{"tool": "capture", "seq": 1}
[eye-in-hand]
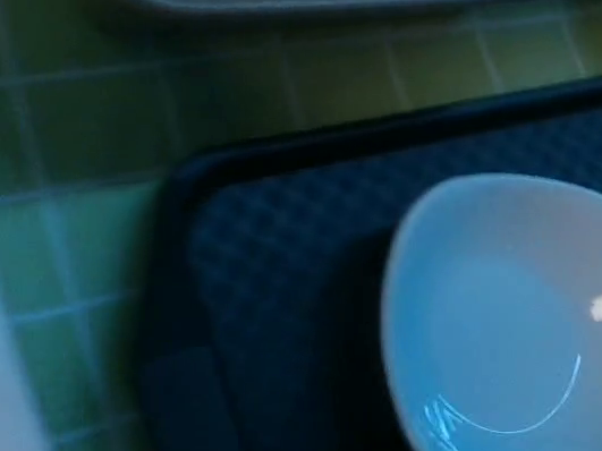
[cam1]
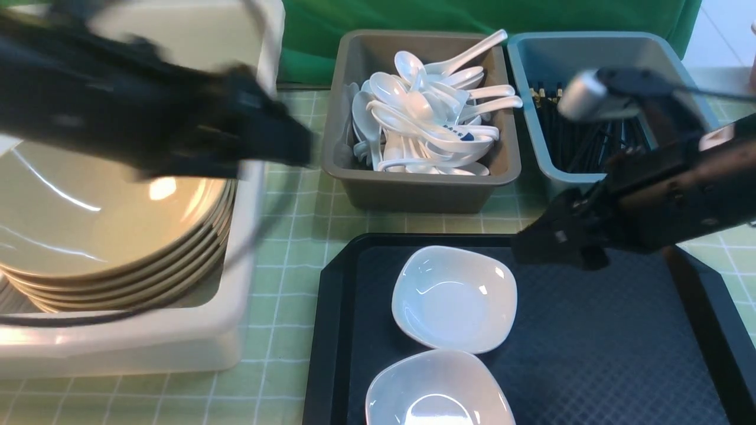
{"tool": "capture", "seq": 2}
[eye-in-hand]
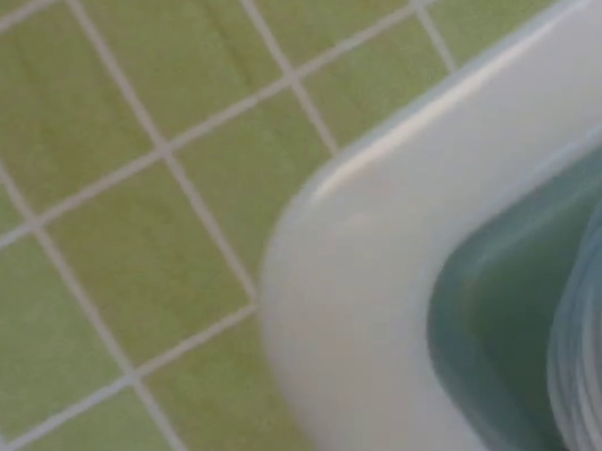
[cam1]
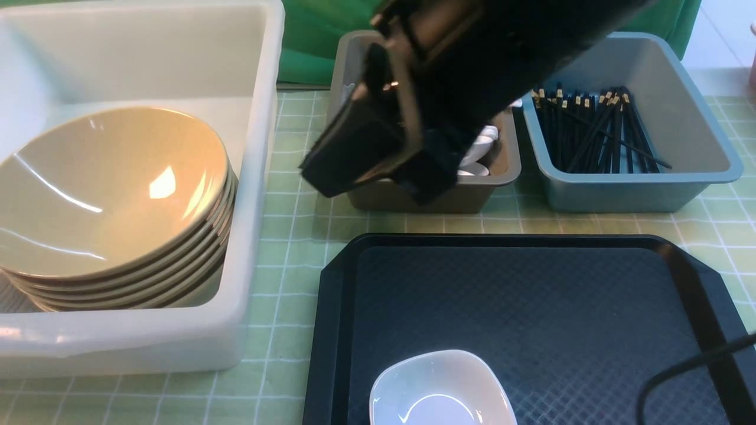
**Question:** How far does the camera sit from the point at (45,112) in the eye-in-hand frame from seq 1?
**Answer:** 14.5 inches

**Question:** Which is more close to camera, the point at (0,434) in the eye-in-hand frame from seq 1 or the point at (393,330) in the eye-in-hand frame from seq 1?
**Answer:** The point at (0,434) in the eye-in-hand frame from seq 1

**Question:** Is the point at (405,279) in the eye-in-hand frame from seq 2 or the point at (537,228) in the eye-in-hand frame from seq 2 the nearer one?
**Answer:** The point at (405,279) in the eye-in-hand frame from seq 2

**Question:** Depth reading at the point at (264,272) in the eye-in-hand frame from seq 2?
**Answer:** 5.5 inches

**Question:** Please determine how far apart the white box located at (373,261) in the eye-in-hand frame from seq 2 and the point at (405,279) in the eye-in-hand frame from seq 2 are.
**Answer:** 0.2 inches

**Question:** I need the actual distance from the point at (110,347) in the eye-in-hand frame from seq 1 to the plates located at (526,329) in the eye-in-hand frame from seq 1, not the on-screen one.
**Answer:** 6.4 inches

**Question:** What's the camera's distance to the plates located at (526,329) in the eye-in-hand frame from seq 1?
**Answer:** 16.0 inches

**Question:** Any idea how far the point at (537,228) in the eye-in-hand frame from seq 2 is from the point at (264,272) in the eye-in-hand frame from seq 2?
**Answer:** 6.1 inches

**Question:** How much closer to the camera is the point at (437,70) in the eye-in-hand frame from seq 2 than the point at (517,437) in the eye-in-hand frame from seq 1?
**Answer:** 4.2 inches

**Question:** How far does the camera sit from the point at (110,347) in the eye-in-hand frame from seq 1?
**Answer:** 13.7 inches

